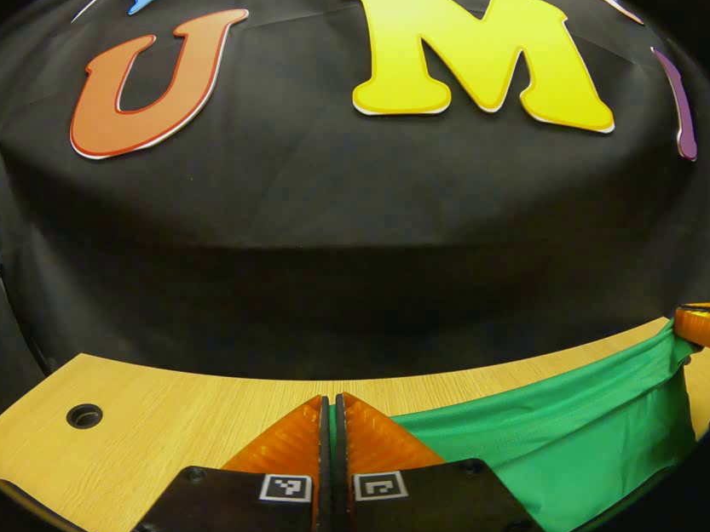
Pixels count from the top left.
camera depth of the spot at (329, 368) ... 33.3cm
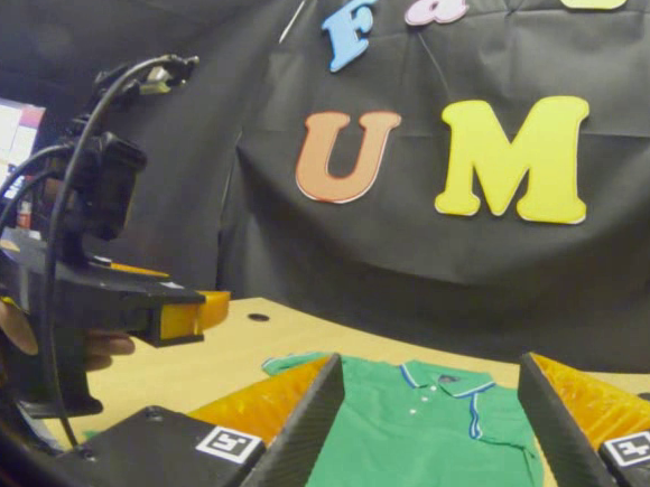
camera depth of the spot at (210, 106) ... 107.1cm
